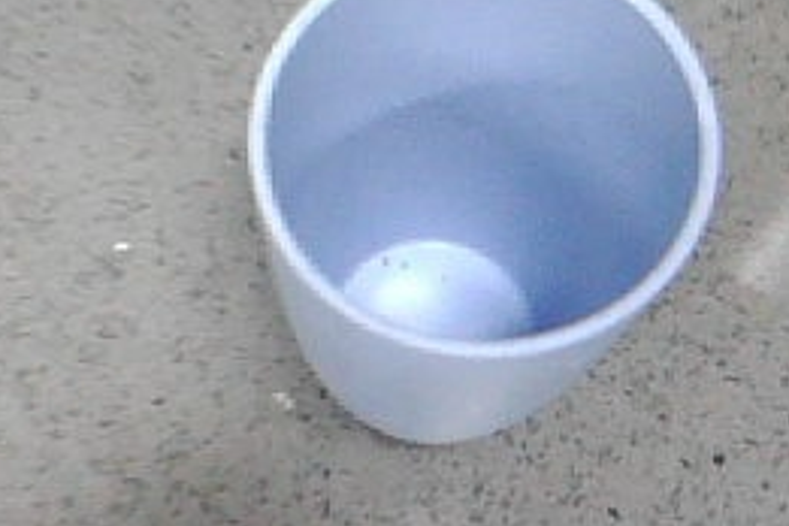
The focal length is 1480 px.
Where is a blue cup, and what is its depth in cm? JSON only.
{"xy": [488, 128], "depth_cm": 30.4}
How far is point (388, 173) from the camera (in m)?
0.32
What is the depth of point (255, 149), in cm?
24.4
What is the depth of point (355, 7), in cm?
26.0
